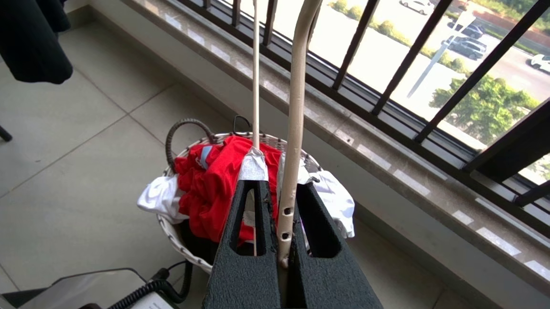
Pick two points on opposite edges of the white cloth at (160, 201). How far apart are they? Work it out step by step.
Physical span ≈ 8.3 cm
Opposite edges: (138, 206), (179, 198)
Span in pixels = sqrt((179 - 138)^2 + (206 - 198)^2) = 42 px
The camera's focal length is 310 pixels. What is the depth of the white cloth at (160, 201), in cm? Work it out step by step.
Depth = focal length * physical span / span in pixels = 310 * 8.3 / 42 = 61.3 cm
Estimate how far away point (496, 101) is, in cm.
65.8
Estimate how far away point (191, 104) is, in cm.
120.8
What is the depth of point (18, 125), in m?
1.111
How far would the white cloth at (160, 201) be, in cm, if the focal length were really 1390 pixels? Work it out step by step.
Depth = focal length * physical span / span in pixels = 1390 * 8.3 / 42 = 274.7 cm
